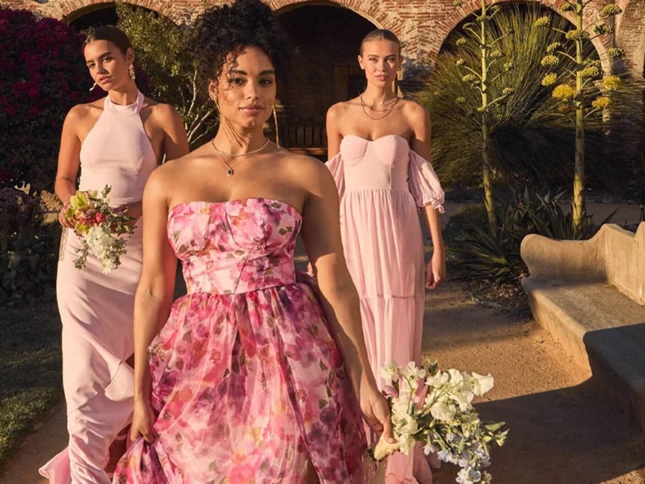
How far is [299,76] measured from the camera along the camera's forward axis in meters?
23.7

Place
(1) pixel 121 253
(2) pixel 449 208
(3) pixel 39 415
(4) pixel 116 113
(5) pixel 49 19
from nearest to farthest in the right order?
(1) pixel 121 253 → (4) pixel 116 113 → (3) pixel 39 415 → (5) pixel 49 19 → (2) pixel 449 208

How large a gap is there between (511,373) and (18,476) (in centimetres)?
339

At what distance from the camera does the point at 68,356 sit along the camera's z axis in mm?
4438

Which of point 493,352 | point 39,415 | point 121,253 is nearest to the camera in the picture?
point 121,253

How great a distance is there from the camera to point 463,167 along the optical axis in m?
16.1

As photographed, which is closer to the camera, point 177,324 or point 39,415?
point 177,324

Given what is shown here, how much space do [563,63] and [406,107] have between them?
14452 mm

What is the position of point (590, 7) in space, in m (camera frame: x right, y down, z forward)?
(4.89, -4.29, 18.40)

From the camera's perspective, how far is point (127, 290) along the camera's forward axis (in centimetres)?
461

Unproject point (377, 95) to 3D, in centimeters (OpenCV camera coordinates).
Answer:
(27, -72, 490)

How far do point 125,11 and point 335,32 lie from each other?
6.01m

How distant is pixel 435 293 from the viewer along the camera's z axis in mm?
9747

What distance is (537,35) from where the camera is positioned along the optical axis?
1667 cm

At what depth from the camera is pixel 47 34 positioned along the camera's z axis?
11436mm

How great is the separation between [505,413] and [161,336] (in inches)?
143

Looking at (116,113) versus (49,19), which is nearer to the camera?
(116,113)

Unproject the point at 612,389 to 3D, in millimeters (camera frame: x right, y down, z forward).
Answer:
(1696, 862, 5893)

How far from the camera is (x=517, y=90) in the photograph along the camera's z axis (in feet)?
54.2

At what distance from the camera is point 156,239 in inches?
112

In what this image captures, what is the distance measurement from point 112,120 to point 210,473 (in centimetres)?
247

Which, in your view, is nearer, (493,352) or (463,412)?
(463,412)

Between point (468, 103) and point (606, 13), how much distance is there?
7.08 meters
